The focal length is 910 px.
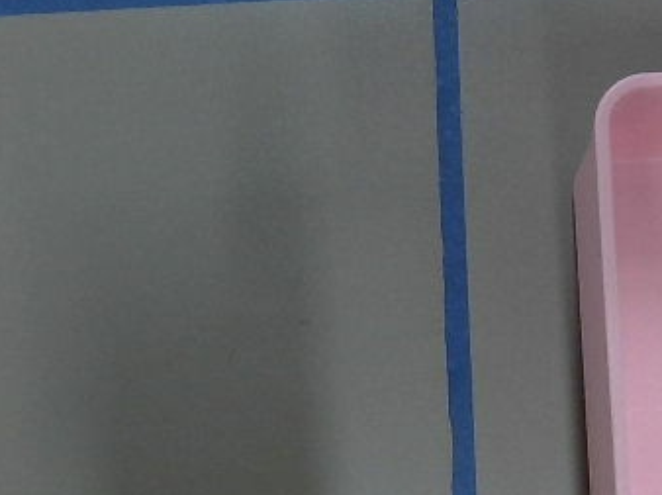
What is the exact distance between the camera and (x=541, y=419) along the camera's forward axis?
1.183 ft

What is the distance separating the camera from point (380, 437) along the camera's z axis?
368 millimetres

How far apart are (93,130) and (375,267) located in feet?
0.430

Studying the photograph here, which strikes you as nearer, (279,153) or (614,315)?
(614,315)

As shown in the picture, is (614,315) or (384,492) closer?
(614,315)

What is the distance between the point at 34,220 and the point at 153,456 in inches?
4.36

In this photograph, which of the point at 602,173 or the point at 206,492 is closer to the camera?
the point at 602,173

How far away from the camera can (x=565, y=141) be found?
0.366m

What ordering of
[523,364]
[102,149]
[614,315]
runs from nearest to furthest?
1. [614,315]
2. [523,364]
3. [102,149]

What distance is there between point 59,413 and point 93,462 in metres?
0.025

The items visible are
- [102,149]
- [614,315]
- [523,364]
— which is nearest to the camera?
[614,315]

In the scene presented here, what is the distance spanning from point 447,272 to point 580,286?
54 mm

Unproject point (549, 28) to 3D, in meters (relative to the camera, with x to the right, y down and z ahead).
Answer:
(0.090, -0.090, 0.369)

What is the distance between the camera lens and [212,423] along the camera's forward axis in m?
0.376

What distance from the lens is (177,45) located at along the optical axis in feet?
1.269

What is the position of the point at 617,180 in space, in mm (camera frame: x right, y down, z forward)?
(115, -27, 358)

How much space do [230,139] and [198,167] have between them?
0.017 m

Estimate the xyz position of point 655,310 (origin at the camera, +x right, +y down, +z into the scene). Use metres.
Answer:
(0.130, 0.025, 0.354)

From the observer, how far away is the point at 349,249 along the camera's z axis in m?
0.374

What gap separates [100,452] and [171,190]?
0.113 m

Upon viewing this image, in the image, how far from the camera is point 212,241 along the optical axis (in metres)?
0.380

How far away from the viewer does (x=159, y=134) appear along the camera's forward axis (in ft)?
1.264

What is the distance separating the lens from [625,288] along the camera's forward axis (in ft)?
1.167
